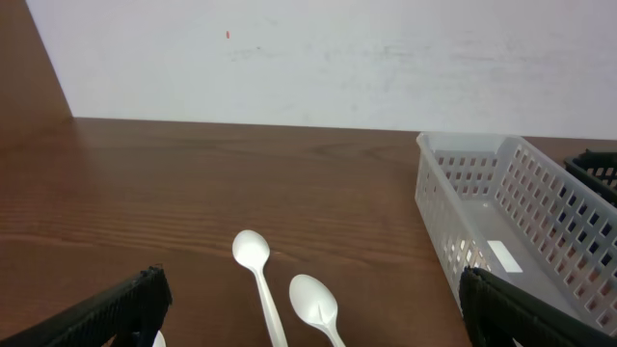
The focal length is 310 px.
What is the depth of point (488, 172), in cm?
39.3
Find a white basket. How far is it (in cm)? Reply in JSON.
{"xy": [497, 194], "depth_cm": 40.2}
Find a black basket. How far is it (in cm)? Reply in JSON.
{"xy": [592, 167], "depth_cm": 34.1}
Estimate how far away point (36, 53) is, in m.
0.561
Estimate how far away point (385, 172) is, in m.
0.477
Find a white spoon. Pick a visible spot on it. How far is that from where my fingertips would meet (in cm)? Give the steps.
Where the fingertips would meet: pixel (307, 284), depth ≈ 9.5 cm
White spoon: pixel (313, 302), depth ≈ 27.7 cm
Forward = object depth - fingertip depth = 27.7 - 9.5 = 18.2 cm
Right of the fingertips ≈ 0.3 cm
Down from the fingertips ≈ 8.0 cm
Total distance = sqrt(forward^2 + right^2 + down^2) = sqrt(18.2^2 + 0.3^2 + 8.0^2) = 19.9 cm
